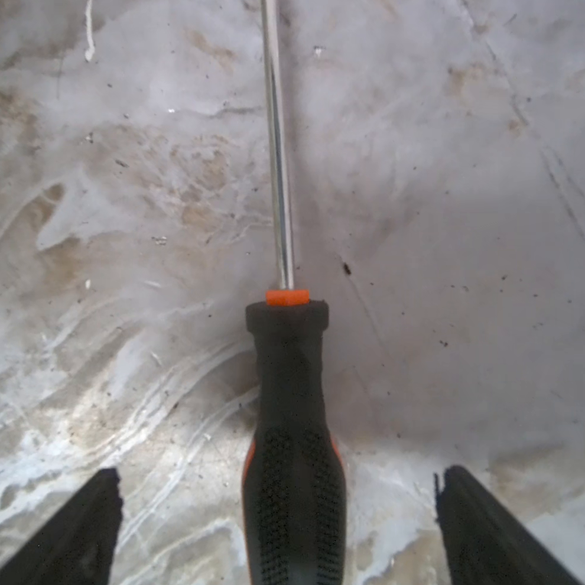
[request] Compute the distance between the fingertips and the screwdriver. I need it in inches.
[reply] Something like 0.4 inches.
